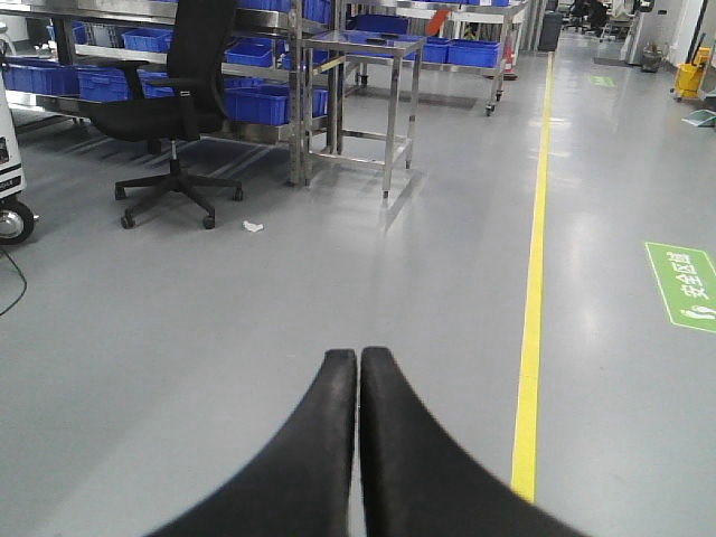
What's the length of the vector from the spot at column 556, row 431 to the spot at column 577, row 508? I need it in metres.
About 0.24 meters
What's the length of the vector from the spot at column 6, row 394 to the spot at column 150, row 215? I need it in metres.
About 1.22 meters
What's the length of the vector from the spot at column 95, row 270 to the spot at column 344, row 300? I need it in metres.
About 0.97 meters
